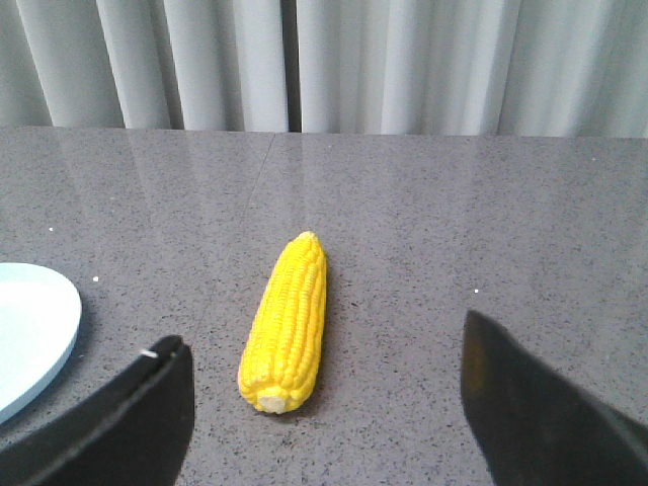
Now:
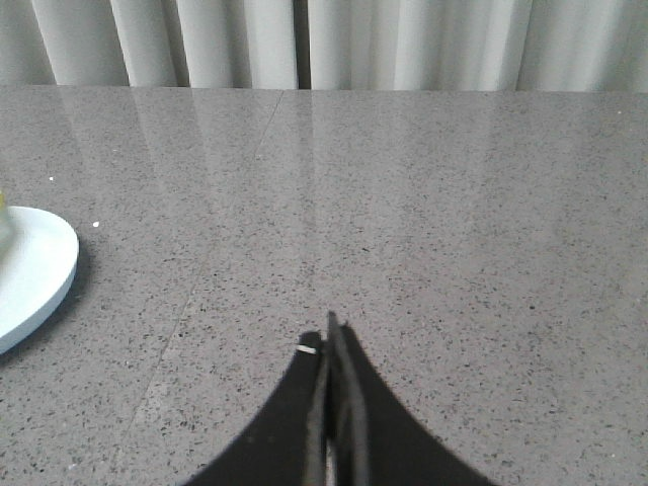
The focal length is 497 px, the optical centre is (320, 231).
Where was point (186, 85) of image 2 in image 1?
[180, 127]
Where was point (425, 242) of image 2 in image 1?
[411, 296]
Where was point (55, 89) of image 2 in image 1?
[51, 131]
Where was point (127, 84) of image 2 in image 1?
[122, 126]
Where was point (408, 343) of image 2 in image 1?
[395, 403]
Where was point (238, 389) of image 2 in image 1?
[235, 452]
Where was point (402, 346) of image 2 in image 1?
[389, 406]
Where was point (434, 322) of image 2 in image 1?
[419, 381]
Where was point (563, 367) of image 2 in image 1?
hidden
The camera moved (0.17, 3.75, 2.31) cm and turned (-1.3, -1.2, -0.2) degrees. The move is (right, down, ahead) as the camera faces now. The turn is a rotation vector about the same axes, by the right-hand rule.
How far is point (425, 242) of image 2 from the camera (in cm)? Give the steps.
In image 1: (411, 296)
Lens distortion: small
With the camera's turn undone = (411, 296) rotated by (1.3, 1.2, 0.2) degrees = (421, 285)
Parallax in y = 285 - 242 = 43 px
Pixels from centre = 285 - 231 = 54 px
Depth = (focal length * move down - pixels from centre * move ahead) / parallax = (497 * 3.75 - 54 * 2.31) / 43 = (1863.75 - 124.74) / 43 = 1739.01 / 43 = 40.4 cm
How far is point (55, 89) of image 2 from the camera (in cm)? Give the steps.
In image 1: (51, 131)
Lens distortion: small
With the camera's turn undone = (51, 131) rotated by (1.3, 1.2, 0.2) degrees = (63, 119)
Parallax in y = 119 - 89 = 30 px
Pixels from centre = 119 - 231 = -112 px
Depth = (focal length * move down - pixels from centre * move ahead) / parallax = (497 * 3.75 - (-112) * 2.31) / 30 = (1863.75 - (-258.72)) / 30 = 2122.47 / 30 = 70.7 cm
